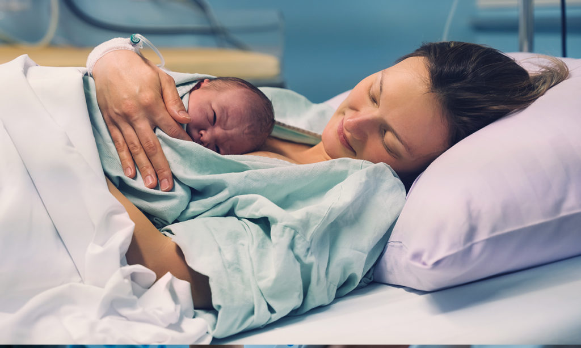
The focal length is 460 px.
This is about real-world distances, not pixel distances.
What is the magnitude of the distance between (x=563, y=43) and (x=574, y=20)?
0.15 metres

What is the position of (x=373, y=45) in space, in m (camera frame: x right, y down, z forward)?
(0.42, -0.65, 2.30)

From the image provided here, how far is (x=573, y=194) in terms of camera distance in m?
0.65

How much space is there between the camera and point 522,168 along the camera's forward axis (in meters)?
0.67

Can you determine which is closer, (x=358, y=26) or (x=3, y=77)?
(x=3, y=77)

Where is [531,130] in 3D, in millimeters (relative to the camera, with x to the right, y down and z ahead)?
(381, -69, 719)

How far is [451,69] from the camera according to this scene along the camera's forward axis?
84cm

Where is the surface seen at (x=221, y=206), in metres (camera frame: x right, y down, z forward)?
(-0.11, 0.05, 0.75)

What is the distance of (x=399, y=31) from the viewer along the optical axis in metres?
2.33

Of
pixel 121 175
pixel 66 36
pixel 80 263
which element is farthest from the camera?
pixel 66 36

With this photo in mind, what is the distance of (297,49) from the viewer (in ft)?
7.66

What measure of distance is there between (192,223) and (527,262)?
1.69 ft

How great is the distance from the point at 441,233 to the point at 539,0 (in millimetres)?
1785

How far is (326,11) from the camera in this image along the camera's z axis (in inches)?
89.7

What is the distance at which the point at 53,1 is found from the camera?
2182mm

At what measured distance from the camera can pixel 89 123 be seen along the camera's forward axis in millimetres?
730

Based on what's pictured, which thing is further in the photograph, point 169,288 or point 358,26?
point 358,26

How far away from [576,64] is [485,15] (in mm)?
1445

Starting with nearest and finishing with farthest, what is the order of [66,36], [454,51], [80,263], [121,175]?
[80,263]
[121,175]
[454,51]
[66,36]

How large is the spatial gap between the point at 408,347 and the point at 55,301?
17.5 inches

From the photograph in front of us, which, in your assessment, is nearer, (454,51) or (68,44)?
(454,51)

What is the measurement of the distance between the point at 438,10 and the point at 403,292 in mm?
2035

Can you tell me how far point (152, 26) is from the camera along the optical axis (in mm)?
2422
